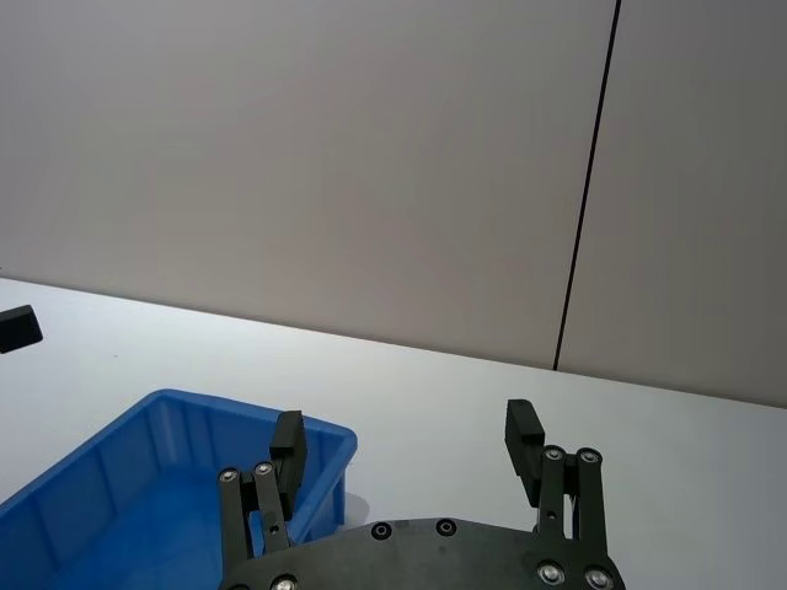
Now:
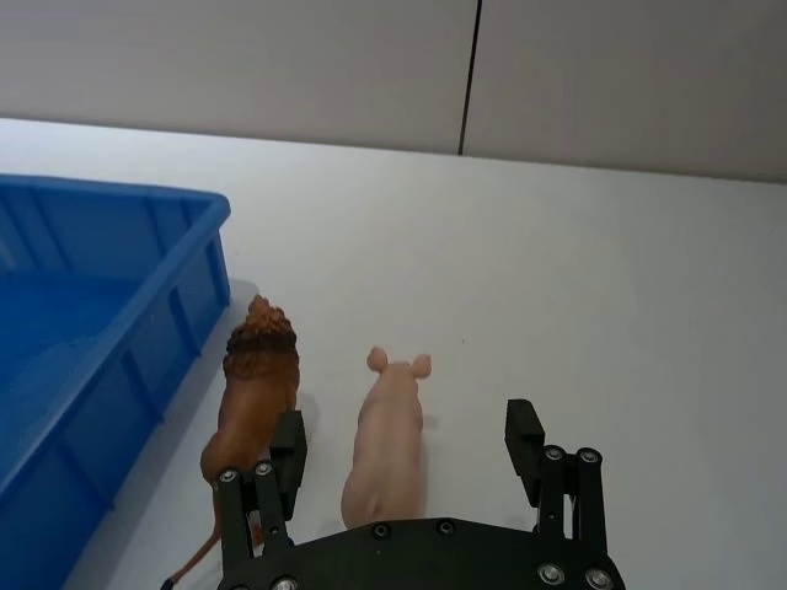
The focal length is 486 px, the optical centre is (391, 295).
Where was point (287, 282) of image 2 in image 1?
[393, 501]
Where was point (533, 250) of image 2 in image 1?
[628, 490]
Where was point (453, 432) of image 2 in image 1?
out of view
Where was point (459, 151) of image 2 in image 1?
[554, 366]
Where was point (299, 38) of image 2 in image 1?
[418, 267]
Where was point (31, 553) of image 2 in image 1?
out of view
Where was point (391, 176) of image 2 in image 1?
[490, 390]
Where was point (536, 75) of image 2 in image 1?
[629, 310]
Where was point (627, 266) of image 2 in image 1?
[732, 522]
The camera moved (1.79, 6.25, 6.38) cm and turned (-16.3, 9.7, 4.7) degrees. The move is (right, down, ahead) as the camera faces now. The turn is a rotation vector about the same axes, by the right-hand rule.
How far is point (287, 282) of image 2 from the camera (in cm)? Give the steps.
Match in image 1: (393, 501)
Lens distortion: small
Without the rotation = (393, 501) rotated by (16.3, -9.7, -4.7) degrees = (323, 356)
Parallax in y = 356 - 282 = 74 px
Pixels from centre = 356 - 295 = 61 px
Depth = (focal length * move down - pixels from centre * move ahead) / parallax = (486 * 6.25 - 61 * 6.38) / 74 = (3037.5 - 389.18) / 74 = 2648.32 / 74 = 35.8 cm
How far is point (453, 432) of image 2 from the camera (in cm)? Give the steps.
Match in image 1: out of view, so can't triangulate
Depth by eye ~ 25.9 cm
